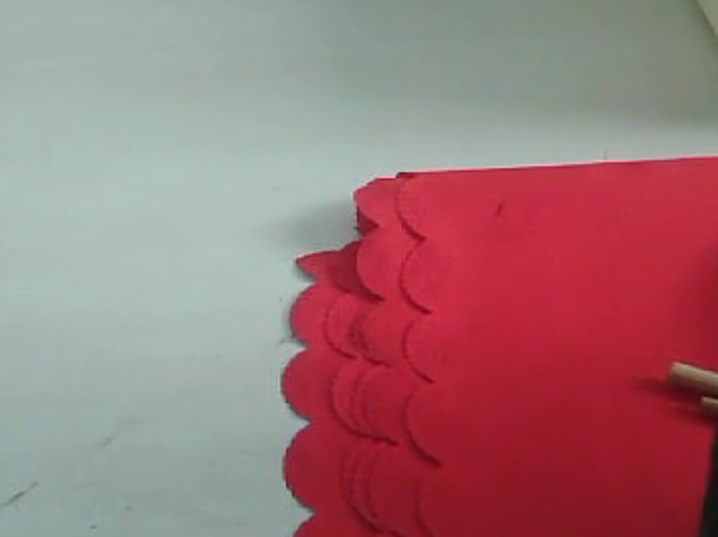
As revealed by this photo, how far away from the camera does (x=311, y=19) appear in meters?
0.550

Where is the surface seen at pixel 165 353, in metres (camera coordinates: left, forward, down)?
(0.067, 0.347, 0.030)

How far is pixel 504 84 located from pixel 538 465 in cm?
23.7

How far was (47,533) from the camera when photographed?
292 mm

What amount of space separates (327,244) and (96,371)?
0.102 metres

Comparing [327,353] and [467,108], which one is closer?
[327,353]

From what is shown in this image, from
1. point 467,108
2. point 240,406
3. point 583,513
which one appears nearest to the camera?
point 583,513

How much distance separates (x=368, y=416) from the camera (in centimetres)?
31.7

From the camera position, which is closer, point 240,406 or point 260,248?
point 240,406

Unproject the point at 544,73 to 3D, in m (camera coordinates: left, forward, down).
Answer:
(-0.091, 0.490, -0.096)

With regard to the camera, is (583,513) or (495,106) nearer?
(583,513)

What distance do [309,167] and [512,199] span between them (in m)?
0.091

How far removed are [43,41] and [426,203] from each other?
0.265 metres

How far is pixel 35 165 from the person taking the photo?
444 millimetres

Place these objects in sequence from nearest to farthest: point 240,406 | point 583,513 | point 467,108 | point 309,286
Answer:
point 583,513, point 240,406, point 309,286, point 467,108

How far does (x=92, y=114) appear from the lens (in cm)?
47.7

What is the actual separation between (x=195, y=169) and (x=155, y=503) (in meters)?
0.180

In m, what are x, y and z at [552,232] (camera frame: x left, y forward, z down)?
(-0.074, 0.386, -0.014)

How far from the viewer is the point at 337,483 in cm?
29.9

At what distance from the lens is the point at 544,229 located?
38.7 centimetres

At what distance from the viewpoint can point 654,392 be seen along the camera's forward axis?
1.054 ft

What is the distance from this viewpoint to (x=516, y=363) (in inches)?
13.10
